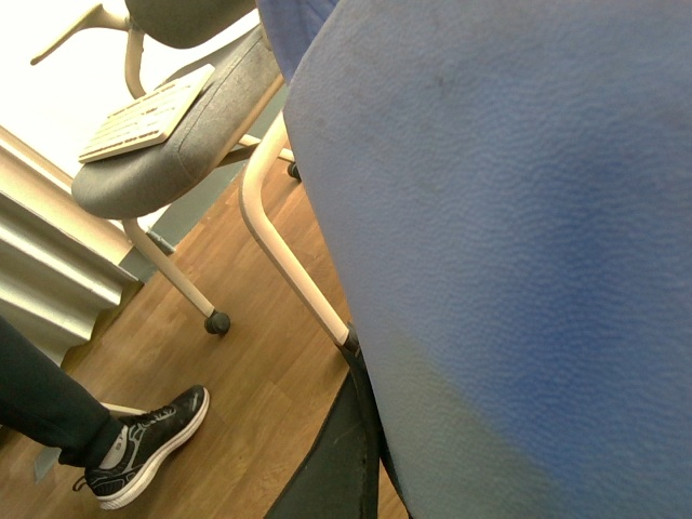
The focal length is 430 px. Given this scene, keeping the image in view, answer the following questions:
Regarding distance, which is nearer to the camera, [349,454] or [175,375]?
[349,454]

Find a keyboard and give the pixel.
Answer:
(146, 114)

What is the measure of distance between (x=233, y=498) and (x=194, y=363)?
1.231 feet

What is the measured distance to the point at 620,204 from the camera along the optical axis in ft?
0.216

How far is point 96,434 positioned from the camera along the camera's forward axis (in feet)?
2.643

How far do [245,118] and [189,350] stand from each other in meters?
0.686

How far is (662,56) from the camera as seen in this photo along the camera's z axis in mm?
63

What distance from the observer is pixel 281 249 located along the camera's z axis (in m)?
0.638

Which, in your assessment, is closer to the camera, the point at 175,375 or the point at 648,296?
the point at 648,296

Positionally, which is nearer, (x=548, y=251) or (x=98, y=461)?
(x=548, y=251)

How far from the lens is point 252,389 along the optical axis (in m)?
0.877

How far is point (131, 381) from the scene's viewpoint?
1150mm

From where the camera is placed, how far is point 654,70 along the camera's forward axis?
6.3 centimetres

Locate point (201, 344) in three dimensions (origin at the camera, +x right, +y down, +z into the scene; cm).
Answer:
(-35.7, 19.6, 106.8)

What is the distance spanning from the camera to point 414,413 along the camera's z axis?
0.072 meters

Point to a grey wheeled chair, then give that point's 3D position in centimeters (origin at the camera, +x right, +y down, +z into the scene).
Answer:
(174, 162), at (-22.2, -13.4, 55.8)

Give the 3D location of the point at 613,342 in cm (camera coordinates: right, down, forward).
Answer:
(4.2, 1.2, 6.7)

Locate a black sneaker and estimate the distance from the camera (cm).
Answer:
(146, 443), 83.5 cm

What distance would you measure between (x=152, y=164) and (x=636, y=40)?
59.5cm

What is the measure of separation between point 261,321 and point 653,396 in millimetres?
959
